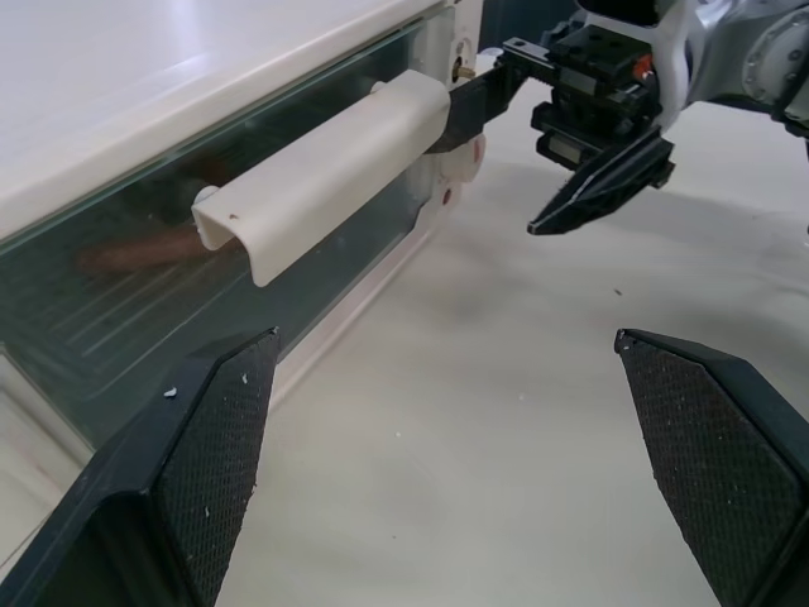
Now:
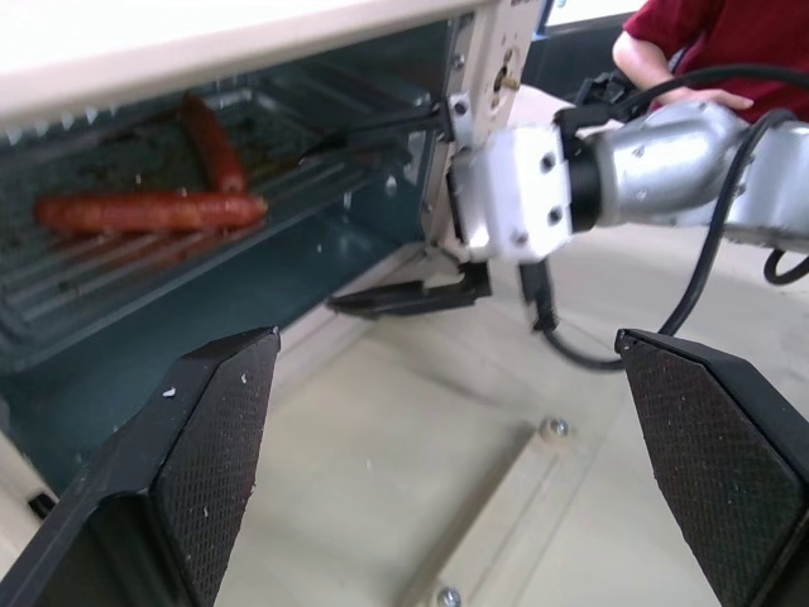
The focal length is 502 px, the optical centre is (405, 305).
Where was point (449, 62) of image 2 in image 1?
[411, 65]
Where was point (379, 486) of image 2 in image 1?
[411, 449]
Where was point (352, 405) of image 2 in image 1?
[375, 384]
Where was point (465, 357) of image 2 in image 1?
[469, 325]
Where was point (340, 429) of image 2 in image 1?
[369, 407]
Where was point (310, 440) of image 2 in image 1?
[344, 421]
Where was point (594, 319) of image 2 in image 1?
[582, 271]
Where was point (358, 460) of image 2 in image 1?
[389, 431]
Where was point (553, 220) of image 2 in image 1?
moved
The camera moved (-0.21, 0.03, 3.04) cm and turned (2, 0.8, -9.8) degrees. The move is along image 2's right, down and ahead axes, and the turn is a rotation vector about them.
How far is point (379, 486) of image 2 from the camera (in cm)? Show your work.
Match in image 1: (411, 449)
Lens distortion: small
With the camera's turn undone = (411, 449) rotated by (-2, -0.8, 9.8) degrees = (378, 466)
Disparity in y = 466 − 486 = -20 px
Pixels from centre = 466 − 305 = 161 px
Depth = (focal length × move down − pixels from centre × move ahead) ÷ disparity = (502 × 0.03 − 161 × 3.04) ÷ (-20) = (15.06 − 489.44) ÷ (-20) = -474.38 ÷ (-20) = 23.7 cm
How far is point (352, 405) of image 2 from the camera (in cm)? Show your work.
Match in image 1: (375, 384)
Lens distortion: small
With the camera's turn undone = (375, 384) rotated by (-2, -0.8, 9.8) degrees = (353, 395)
Disparity in y = 395 − 405 = -10 px
Pixels from centre = 395 − 305 = 90 px
Depth = (focal length × move down − pixels from centre × move ahead) ÷ disparity = (502 × 0.03 − 90 × 3.04) ÷ (-10) = (15.06 − 273.6) ÷ (-10) = -258.54 ÷ (-10) = 25.9 cm
